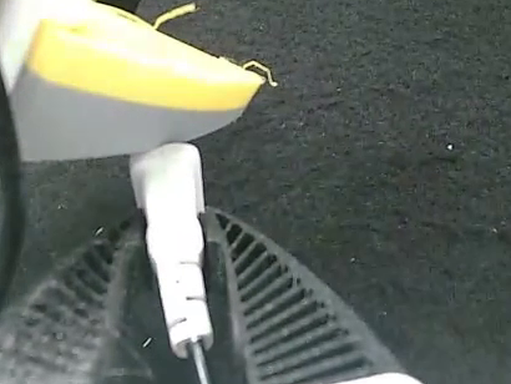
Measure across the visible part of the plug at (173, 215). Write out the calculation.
Physical size ≈ 4.0 cm
Opposite edges: (162, 146), (194, 340)
Size in the image = √((194 - 162)² + (340 - 146)²) = 197 px
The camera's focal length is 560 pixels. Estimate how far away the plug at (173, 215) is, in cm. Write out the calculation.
Distance = focal length × physical size / size in the image = 560 × 4.0 / 197 = 11.4 cm
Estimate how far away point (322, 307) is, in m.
0.097
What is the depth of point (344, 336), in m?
0.090
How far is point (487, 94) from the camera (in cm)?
22.0
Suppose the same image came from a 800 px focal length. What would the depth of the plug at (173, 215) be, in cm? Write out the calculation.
Distance = focal length × physical size / size in the image = 800 × 4.0 / 197 = 16.2 cm
